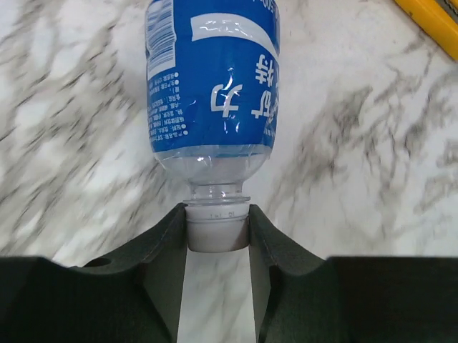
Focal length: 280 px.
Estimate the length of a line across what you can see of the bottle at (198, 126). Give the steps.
Actual span ≈ 5.6 cm
Opposite edges: (149, 126), (275, 126)
Apparent span = 275 - 149 = 126 px
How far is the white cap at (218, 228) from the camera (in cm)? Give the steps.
Actual span ≈ 2.1 cm
Opposite edges: (217, 205), (219, 251)
Apparent span = √((219 - 217)² + (251 - 205)²) = 46 px
Depth = focal length · actual span / apparent span = 280 · 2.1 / 46 = 12.8 cm
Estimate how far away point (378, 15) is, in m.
0.206
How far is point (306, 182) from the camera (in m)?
0.196
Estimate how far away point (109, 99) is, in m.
0.173
